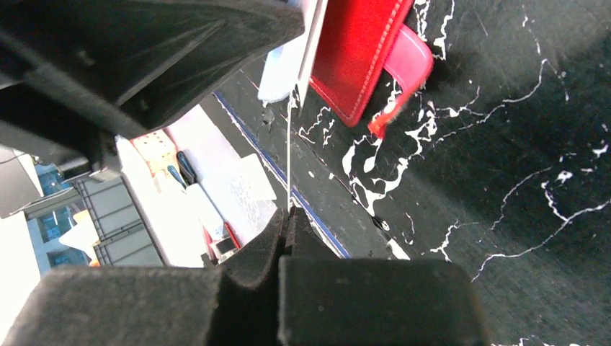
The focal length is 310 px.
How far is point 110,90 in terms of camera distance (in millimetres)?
104

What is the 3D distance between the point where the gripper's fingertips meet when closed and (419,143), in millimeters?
71

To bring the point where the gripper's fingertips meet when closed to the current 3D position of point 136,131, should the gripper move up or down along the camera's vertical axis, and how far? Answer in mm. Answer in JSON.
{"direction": "up", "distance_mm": 35}

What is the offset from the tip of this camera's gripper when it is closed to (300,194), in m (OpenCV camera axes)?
(0.002, 0.000, 0.140)

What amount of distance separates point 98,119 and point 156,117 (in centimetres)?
2.3

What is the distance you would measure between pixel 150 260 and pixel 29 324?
95.24 inches

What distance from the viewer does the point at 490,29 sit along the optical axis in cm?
10.6

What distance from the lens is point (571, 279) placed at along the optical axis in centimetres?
11.8

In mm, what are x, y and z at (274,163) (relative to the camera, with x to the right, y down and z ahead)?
(-30, -12, 303)

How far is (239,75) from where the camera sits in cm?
28.8

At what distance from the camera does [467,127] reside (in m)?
0.128

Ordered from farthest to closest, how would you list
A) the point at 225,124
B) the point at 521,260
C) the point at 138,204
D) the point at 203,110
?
the point at 138,204, the point at 203,110, the point at 225,124, the point at 521,260

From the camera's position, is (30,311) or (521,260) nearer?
(30,311)

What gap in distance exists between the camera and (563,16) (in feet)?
0.293

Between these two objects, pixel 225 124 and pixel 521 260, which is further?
pixel 225 124

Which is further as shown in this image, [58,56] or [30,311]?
[58,56]

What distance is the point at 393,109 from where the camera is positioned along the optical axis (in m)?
0.148

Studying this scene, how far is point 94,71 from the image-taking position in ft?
0.323

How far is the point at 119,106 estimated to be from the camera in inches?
4.23

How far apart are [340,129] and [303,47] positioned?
69 millimetres

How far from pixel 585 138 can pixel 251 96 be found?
0.792ft

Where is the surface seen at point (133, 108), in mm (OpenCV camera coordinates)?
(-65, -25, 117)

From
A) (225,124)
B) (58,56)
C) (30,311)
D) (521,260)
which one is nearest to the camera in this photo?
(30,311)

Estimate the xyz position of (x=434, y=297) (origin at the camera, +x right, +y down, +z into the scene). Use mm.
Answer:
(13, 12, 31)

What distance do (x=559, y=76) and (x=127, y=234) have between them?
100.24 inches

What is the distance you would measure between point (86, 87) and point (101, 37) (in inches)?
0.67

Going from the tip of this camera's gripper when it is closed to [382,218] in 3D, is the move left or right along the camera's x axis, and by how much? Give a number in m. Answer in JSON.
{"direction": "right", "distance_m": 0.056}
